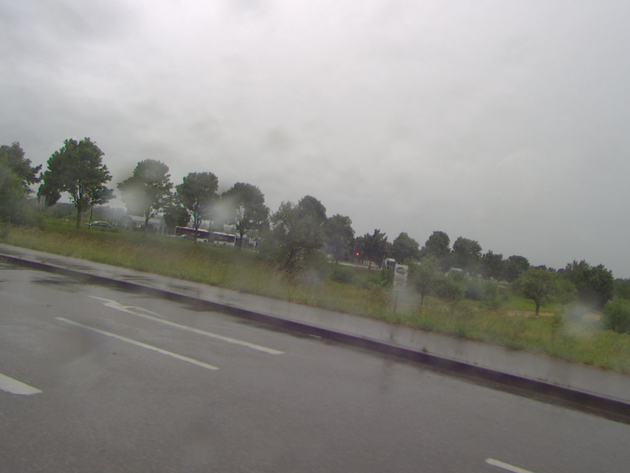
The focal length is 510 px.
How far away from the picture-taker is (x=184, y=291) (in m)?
11.2

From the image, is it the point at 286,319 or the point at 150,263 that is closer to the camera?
the point at 286,319

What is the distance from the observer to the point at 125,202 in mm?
67000

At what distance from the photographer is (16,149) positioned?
5256 centimetres

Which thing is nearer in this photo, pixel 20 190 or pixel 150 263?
pixel 150 263

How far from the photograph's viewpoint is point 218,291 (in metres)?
12.5

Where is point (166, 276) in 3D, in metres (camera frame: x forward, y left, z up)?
(13.81, 3.93, -1.01)

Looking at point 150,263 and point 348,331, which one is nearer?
point 348,331

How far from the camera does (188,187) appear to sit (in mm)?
72145

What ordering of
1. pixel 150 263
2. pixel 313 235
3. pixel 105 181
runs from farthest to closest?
pixel 105 181
pixel 313 235
pixel 150 263

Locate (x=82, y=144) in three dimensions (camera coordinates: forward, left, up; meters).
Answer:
(59.54, 26.23, 10.03)

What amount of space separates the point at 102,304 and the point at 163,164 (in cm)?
5960

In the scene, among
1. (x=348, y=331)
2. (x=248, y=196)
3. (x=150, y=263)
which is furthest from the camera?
(x=248, y=196)

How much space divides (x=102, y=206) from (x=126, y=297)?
176ft

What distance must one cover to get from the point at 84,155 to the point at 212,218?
20465 millimetres

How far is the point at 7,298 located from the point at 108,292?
8.34 feet

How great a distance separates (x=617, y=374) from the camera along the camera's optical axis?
26.0 ft

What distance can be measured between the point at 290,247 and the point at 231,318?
35693mm

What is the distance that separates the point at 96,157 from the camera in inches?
2342

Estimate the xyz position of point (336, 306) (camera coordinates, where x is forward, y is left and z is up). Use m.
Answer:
(11.55, -0.49, -1.53)

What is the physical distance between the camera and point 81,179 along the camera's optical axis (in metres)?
57.6

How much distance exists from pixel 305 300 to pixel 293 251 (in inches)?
1347

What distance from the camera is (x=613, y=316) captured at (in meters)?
60.2
